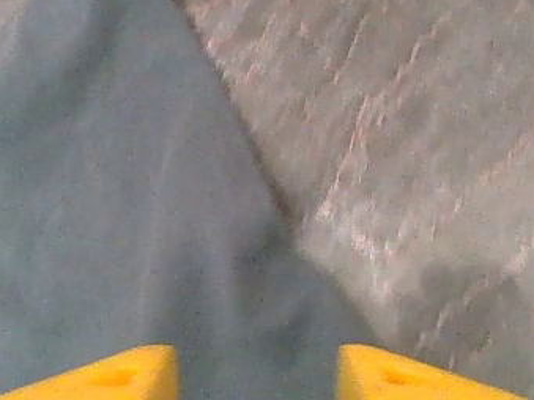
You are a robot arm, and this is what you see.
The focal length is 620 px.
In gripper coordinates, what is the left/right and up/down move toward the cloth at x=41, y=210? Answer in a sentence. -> To center the cloth at x=41, y=210 on the tool axis, the gripper moves 0.064 m left and 0.025 m down.
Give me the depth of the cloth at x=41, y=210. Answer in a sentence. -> Relative to the camera, the cloth at x=41, y=210 sits at a depth of 0.182 m.
